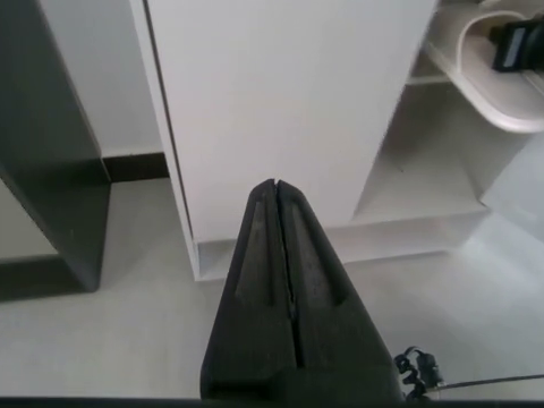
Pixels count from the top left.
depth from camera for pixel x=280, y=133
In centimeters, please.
Maybe 40.5 cm.
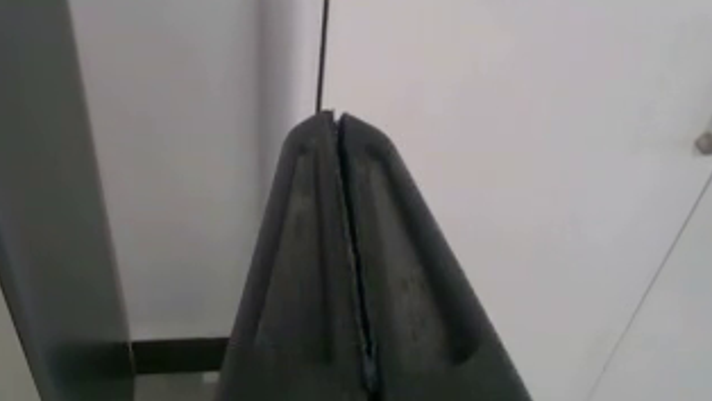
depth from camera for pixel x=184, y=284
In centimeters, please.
Maybe 85.7 cm.
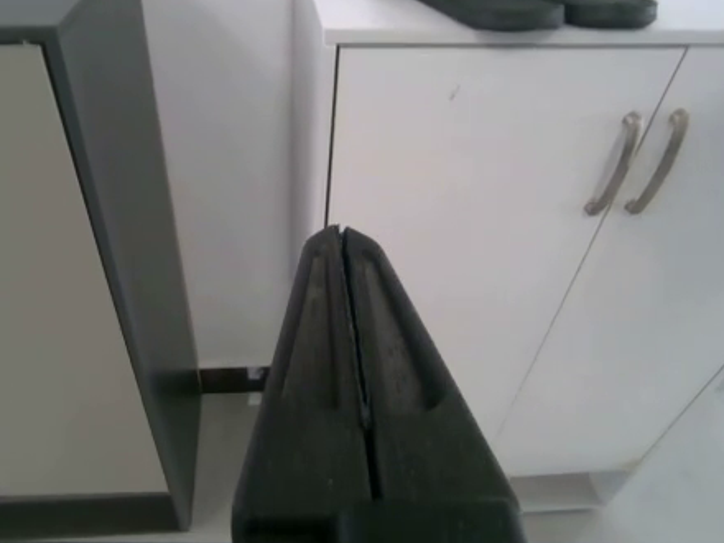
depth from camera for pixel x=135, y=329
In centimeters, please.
Maybe 48.9 cm.
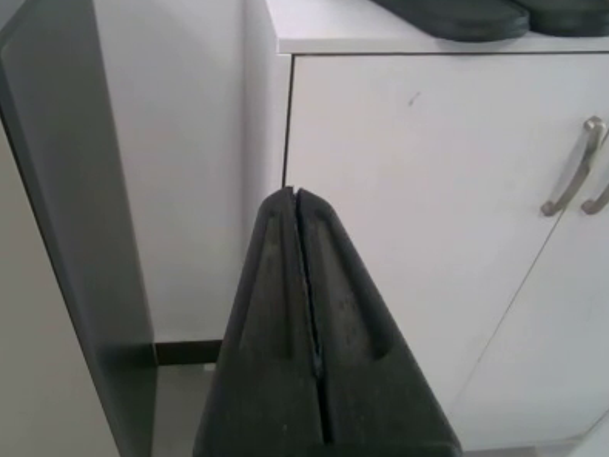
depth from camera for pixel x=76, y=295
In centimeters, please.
Maybe 42.2 cm.
